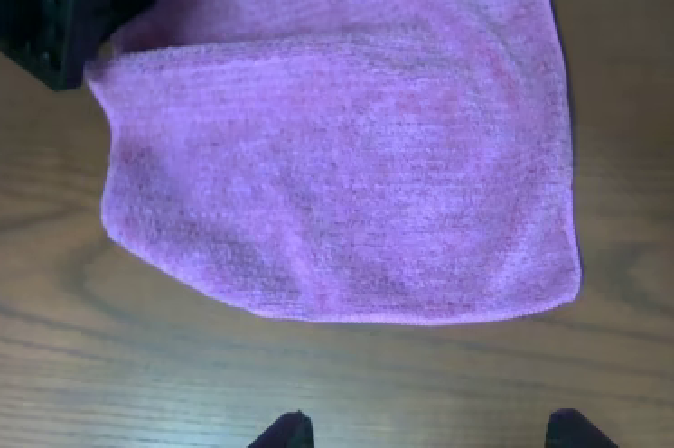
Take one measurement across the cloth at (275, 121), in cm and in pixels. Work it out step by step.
Actual span: about 29.2 cm
Edge pixels: (109, 121), (568, 121)
Span in pixels = 568 - 109 = 459 px
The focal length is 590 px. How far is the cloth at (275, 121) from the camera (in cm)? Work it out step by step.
Distance = focal length * actual span / span in pixels = 590 * 29.2 / 459 = 37.5 cm
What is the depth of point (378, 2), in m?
0.383
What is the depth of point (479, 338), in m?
0.345
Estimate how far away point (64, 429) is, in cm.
34.9
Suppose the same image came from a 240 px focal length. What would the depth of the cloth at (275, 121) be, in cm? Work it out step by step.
Distance = focal length * actual span / span in pixels = 240 * 29.2 / 459 = 15.3 cm
